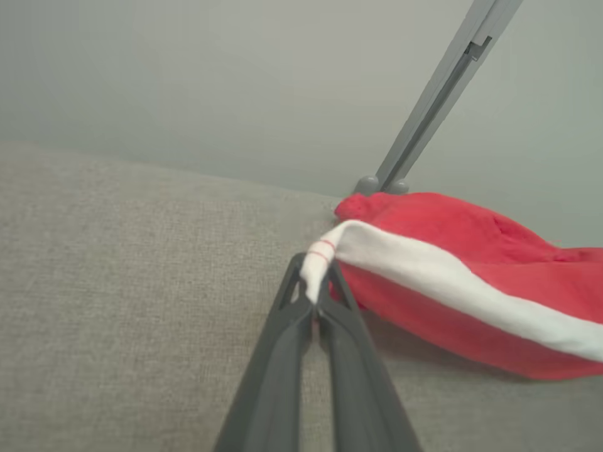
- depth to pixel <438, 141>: 55 centimetres
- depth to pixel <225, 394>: 12 centimetres
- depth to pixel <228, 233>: 19 centimetres
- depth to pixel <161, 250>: 17 centimetres
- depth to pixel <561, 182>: 64 centimetres
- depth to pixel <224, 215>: 21 centimetres
